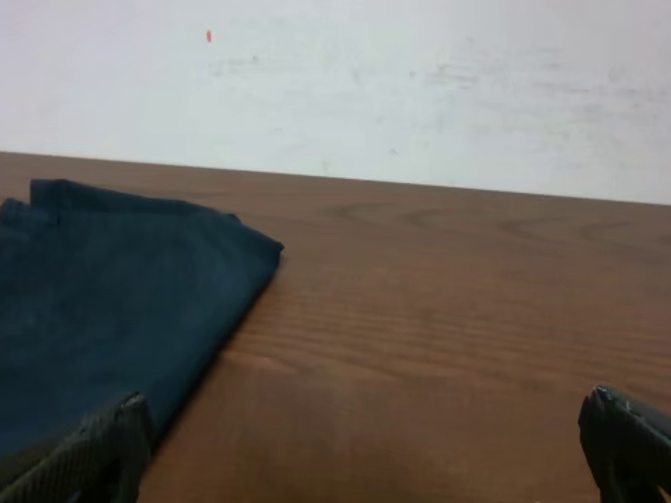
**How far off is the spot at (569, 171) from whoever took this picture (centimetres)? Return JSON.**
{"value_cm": 57.9}

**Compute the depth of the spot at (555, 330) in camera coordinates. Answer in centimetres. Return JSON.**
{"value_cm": 36.4}

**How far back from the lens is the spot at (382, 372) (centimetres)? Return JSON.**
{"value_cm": 32.3}

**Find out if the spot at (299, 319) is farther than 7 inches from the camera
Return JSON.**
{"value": true}

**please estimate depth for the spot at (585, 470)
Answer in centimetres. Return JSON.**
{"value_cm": 25.8}

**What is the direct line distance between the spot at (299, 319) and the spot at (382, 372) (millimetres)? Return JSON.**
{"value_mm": 84}

